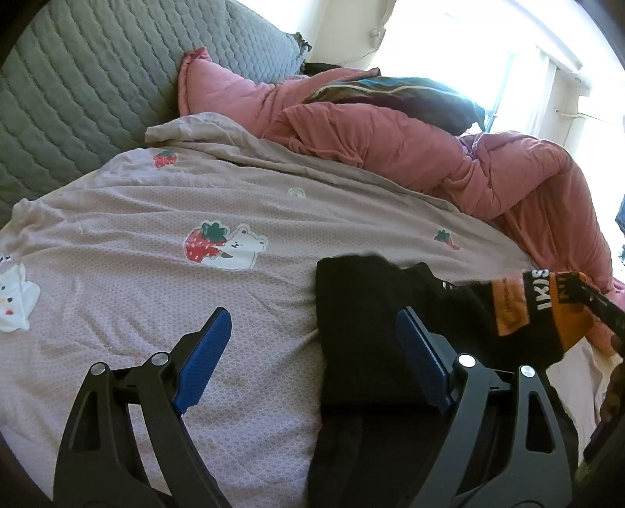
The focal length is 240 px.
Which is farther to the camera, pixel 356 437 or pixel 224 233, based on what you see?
pixel 224 233

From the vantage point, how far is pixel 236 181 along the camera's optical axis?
1.254 feet

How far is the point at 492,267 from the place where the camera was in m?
0.414

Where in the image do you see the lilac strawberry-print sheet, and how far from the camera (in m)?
(156, 219), 0.251 m

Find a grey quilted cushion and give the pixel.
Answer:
(98,78)

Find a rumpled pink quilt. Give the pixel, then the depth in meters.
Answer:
(430, 156), 0.482 meters

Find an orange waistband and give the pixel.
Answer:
(563, 313)

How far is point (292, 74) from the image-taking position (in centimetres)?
123.7

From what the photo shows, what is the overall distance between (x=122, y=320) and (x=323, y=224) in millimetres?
276

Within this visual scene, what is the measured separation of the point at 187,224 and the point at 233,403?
213 millimetres

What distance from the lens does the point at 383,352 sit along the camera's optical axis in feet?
0.605

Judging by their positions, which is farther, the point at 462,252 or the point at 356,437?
the point at 462,252

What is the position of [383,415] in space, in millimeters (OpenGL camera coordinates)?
(55, -129, -148)

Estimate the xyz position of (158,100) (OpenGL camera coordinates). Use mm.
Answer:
(-395, 382, -435)

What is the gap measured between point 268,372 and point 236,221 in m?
0.195

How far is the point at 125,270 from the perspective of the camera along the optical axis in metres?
0.190

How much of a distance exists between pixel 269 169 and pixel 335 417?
1.449 ft

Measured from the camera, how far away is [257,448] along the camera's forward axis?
108 millimetres

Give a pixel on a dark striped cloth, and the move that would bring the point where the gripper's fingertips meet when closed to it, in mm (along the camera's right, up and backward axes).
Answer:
(391, 94), offset (207, 441, -382)

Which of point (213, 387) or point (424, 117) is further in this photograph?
point (424, 117)

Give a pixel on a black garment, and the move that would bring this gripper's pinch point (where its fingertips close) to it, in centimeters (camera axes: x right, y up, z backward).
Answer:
(352, 352), offset (3.3, -5.1, -5.5)

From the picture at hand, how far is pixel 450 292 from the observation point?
0.922 ft

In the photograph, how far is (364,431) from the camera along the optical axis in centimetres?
13.6
